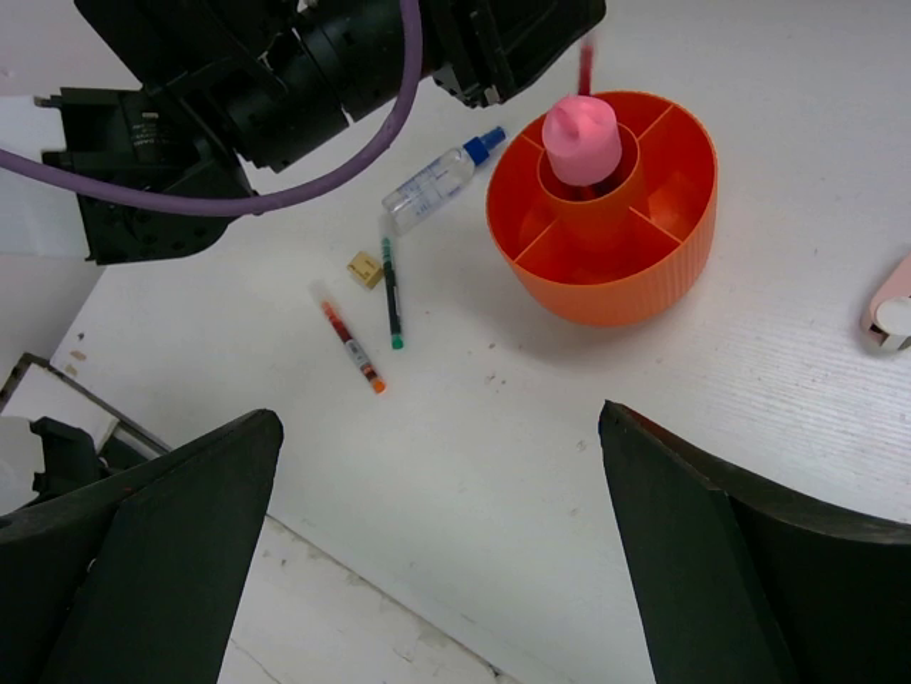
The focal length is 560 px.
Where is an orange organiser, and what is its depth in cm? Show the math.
Position in the image: (608, 260)
Opposite edges: (487, 208), (715, 208)
Apparent span = 715 - 487 = 228 px
Real span ≈ 14.7 cm
Distance from the camera = focal length × real span / apparent span = 560 × 14.7 / 228 = 36.1 cm
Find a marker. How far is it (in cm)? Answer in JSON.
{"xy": [387, 242], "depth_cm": 52.9}
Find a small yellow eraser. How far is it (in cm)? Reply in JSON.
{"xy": [365, 267], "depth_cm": 52.0}
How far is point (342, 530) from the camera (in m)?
0.45
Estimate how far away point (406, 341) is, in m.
0.49
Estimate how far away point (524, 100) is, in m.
0.53
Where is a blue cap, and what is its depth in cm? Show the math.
Position in the image: (478, 148)
Opposite edges: (470, 155), (505, 132)
Apparent span = √((505 - 470)² + (155 - 132)²) = 42 px
Real span ≈ 3.6 cm
Distance from the camera = focal length × real span / apparent span = 560 × 3.6 / 42 = 48.0 cm
